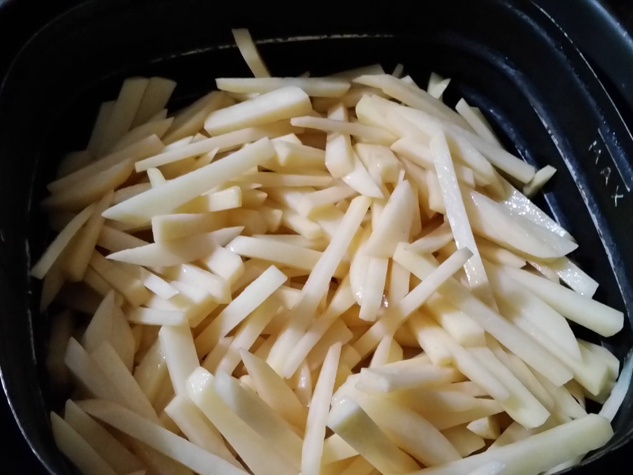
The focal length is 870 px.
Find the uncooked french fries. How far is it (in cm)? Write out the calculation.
Location: (311, 304)
Edges: (31, 270), (629, 360)
Size in the image = √((629 − 31)² + (360 − 270)²) = 605 px
True size ≈ 19.8 cm
Depth = focal length × true size ÷ size in the image = 870 × 19.8 ÷ 605 = 28.5 cm
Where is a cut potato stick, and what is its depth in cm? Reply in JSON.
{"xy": [509, 455], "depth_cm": 25.5}
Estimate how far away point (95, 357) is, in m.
0.272
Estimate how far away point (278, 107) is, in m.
0.309
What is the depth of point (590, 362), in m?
0.279
